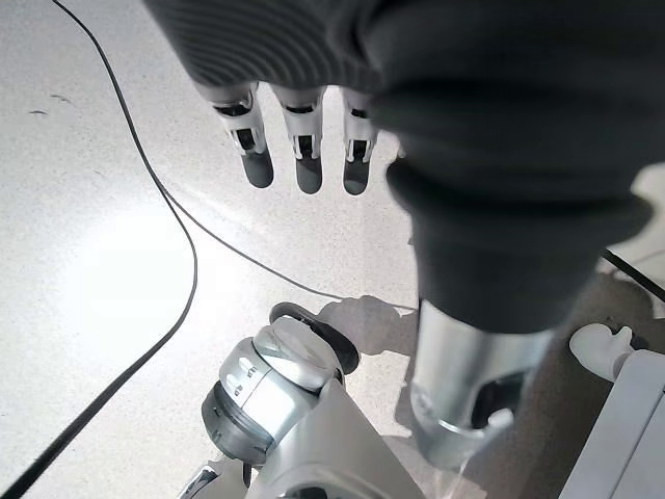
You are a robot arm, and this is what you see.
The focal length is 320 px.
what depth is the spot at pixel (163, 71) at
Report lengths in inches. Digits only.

24.8

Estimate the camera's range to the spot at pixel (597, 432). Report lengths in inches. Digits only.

22.0

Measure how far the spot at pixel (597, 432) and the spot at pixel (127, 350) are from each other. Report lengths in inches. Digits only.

33.3

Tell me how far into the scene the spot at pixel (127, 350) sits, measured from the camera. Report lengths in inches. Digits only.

23.2

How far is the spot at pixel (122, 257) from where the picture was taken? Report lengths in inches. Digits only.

23.6

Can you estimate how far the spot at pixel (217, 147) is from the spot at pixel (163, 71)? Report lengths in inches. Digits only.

7.1

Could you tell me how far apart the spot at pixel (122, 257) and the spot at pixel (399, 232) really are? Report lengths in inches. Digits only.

21.2

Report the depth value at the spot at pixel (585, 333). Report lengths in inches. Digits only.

26.7

